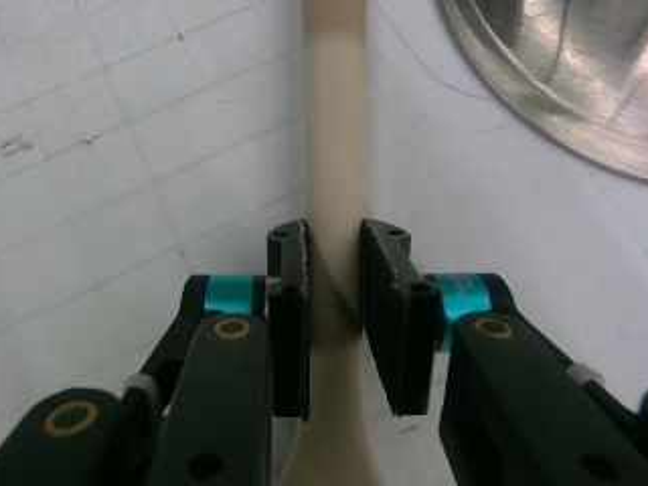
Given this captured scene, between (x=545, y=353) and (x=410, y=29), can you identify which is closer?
(x=545, y=353)

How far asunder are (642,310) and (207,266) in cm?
10.9

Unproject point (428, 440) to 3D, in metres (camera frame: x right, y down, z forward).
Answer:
(0.024, 0.046, 0.104)

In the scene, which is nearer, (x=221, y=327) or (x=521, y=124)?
(x=221, y=327)

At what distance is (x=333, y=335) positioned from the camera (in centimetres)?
9.0

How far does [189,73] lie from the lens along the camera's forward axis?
0.402 feet

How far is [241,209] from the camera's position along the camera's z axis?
114 millimetres

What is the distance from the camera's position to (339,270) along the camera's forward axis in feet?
0.302

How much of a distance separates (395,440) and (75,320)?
0.268 ft

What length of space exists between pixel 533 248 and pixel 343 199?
0.055 meters

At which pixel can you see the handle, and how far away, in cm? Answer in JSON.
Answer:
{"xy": [333, 152], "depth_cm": 9.5}

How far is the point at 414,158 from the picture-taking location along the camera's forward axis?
0.121 metres

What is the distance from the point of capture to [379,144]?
121mm

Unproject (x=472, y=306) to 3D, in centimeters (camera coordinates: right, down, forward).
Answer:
(2.5, 1.1, 7.8)

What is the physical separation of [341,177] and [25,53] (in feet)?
0.339

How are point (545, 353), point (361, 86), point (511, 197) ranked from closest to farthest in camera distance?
point (545, 353), point (361, 86), point (511, 197)

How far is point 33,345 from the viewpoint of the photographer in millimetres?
103

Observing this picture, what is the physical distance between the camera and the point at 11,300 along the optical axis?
0.345 feet
